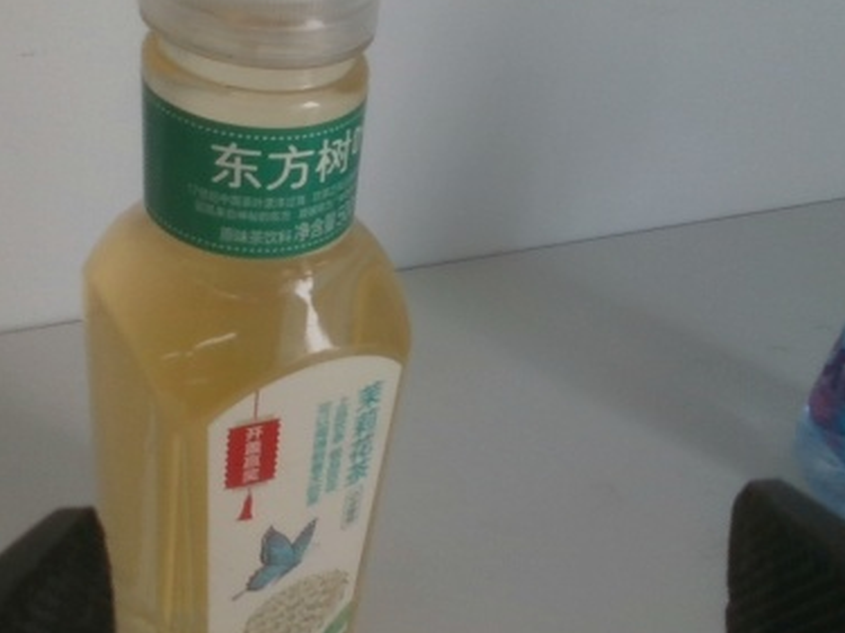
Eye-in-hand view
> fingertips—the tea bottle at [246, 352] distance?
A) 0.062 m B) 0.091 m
B)
